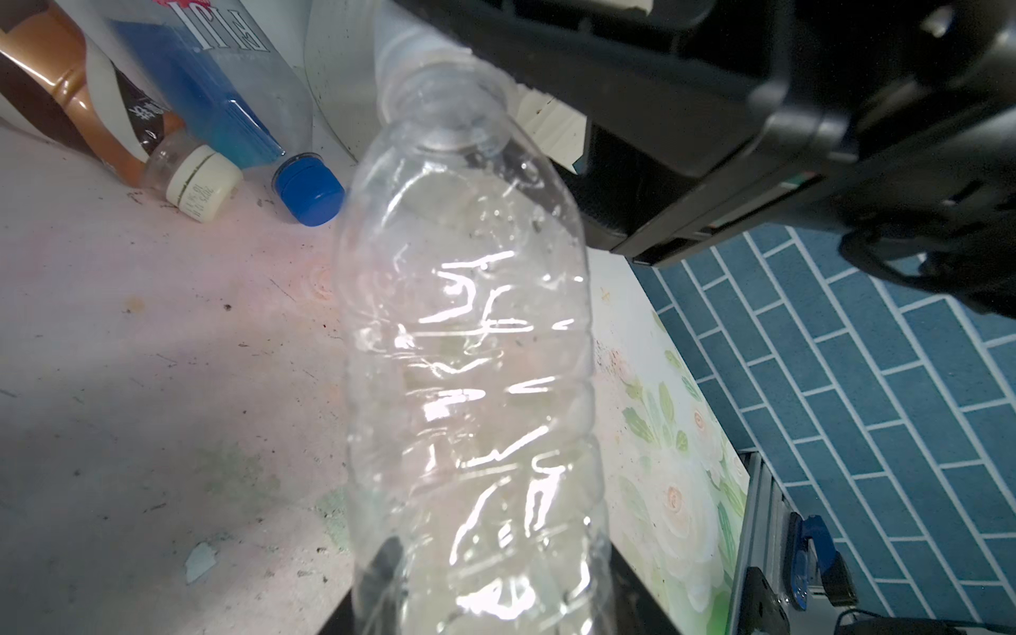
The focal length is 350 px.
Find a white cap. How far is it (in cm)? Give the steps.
Location: (206, 177)
Endpoints: (182, 211), (222, 155)
Span in the image = √((222 - 182)² + (211 - 155)²) = 69 px
True span ≈ 3.1 cm
Distance from the camera = focal length · true span / span in the image = 350 · 3.1 / 69 = 15.7 cm
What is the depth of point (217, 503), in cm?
15.0
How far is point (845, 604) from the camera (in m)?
0.40
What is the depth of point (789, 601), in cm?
42.8
